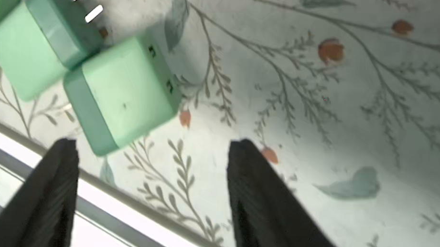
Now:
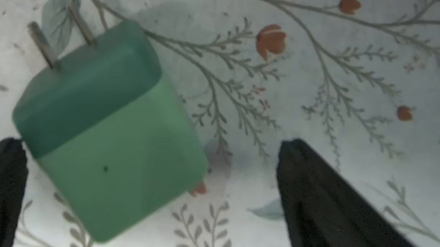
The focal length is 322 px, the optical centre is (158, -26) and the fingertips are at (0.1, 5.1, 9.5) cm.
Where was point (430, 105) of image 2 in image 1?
out of view
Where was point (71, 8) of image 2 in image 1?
[183, 16]
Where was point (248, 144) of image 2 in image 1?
[313, 131]
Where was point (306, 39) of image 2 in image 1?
[362, 52]
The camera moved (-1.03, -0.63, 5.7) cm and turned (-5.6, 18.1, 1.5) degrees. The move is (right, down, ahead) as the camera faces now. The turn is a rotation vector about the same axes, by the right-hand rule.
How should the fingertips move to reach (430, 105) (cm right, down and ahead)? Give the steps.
Same point in image 1: out of view, so can't triangulate
Depth by eye: about 12.6 cm
Right of the camera: about 10.7 cm
Down from the camera: about 4.8 cm
Offset = (right, down, depth) - fingertips = (10.7, 4.8, 12.6) - (0.1, 5.1, 9.5) = (10.6, -0.3, 3.1) cm
Between the fingers? no
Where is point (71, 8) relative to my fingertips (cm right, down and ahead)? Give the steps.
Same point in image 1: (183, 16)
Lens distortion: small
With the camera's turn undone = (183, 16) rotated by (5.6, -18.1, -1.5) degrees = (81, -15)
Disparity in y = -15 - 8 = -23 px
Pixels from centre = -15 - (-26) = 11 px
Depth = (focal length * move down - pixels from centre * move ahead) / disparity = (322 * (-0.63) - 11 * 5.7) / (-23) = (-202.86 - 62.7) / (-23) = -265.56 / (-23) = 11.5 cm
Right of the camera = (x - centre x) * depth / focal length = (71 - 158) * 11.5 / 322 = -3.1 cm
Down from the camera = (y - centre y) * depth / focal length = (8 - (-26)) * 11.5 / 322 = 1.2 cm
Offset = (right, down, depth) - fingertips = (-3.1, 1.2, 11.5) - (0.1, 5.1, 9.5) = (-3.2, -3.9, 2.0) cm
Between the fingers? no
